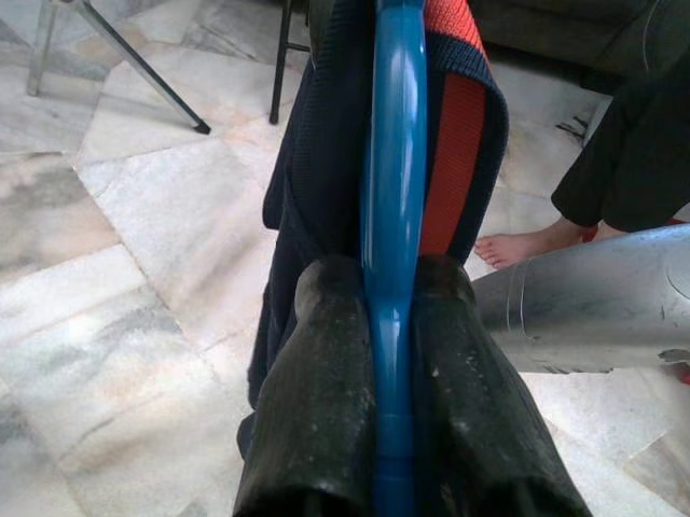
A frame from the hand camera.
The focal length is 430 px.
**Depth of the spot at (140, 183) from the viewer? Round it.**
roughly 95 centimeters

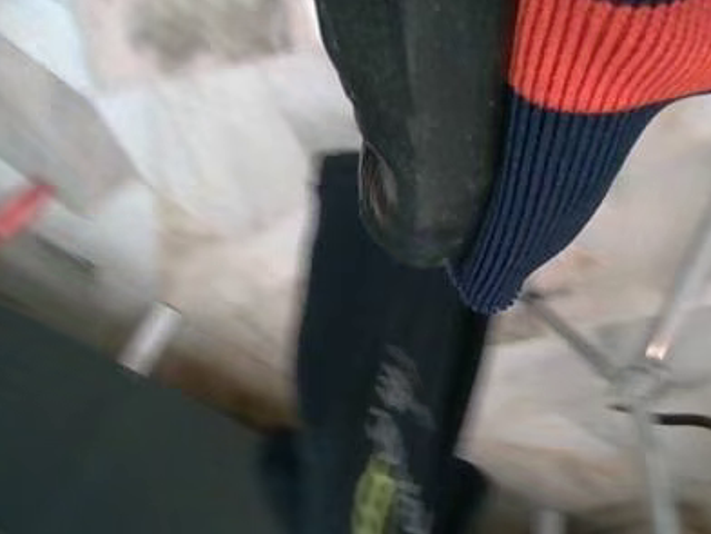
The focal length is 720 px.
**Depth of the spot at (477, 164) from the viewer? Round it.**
roughly 7 centimeters

